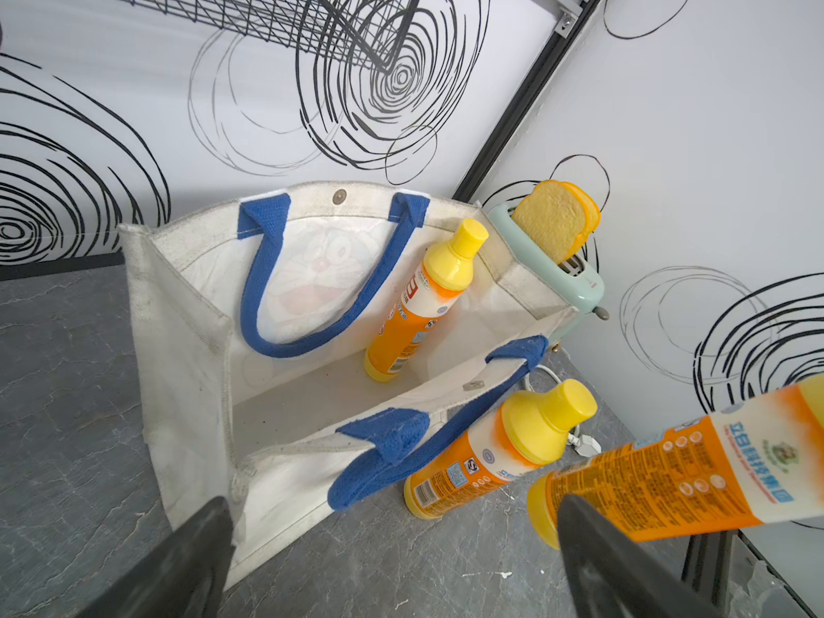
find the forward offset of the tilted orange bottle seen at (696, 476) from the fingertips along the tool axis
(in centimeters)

About 7.0 cm, forward only.

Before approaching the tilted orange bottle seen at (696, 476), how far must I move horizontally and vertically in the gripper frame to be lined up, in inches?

Shift 6.6 in right and 2.9 in down.

